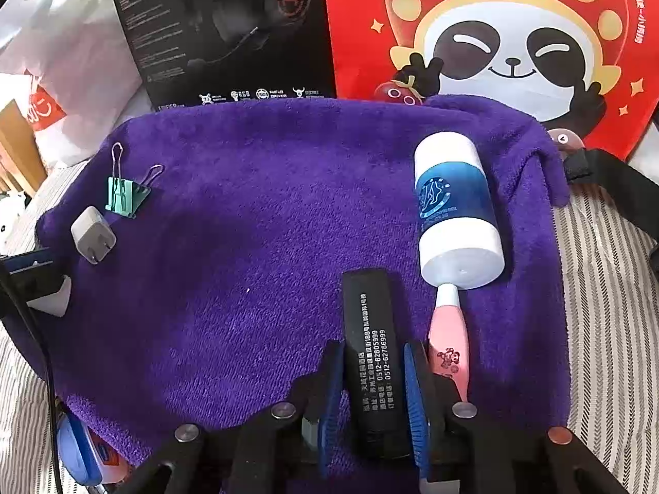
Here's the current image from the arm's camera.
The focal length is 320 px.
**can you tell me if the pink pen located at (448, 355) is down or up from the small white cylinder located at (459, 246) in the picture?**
Down.

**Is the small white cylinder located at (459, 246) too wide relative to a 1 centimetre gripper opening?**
Yes.

